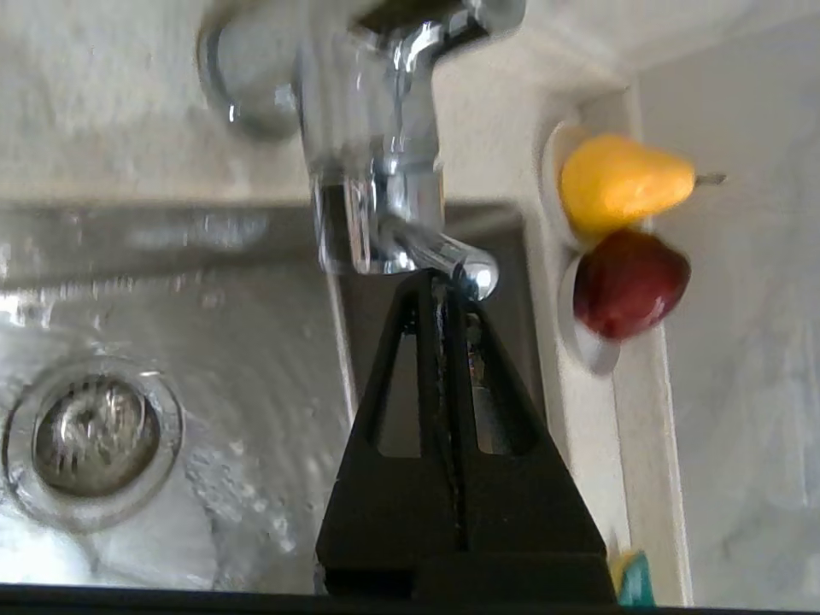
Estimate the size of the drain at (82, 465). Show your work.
True size ~ 12.0 cm
Opposite edges: (60, 526), (122, 359)
Apparent size = sqrt((122 - 60)**2 + (526 - 359)**2) = 178 px
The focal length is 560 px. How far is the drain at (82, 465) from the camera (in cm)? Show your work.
Distance = focal length * true size / apparent size = 560 * 12.0 / 178 = 37.8 cm
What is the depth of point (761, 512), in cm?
47.6
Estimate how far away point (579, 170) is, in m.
0.455
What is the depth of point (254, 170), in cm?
24.2
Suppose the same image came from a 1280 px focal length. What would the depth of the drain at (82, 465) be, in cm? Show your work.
Distance = focal length * true size / apparent size = 1280 * 12.0 / 178 = 86.3 cm
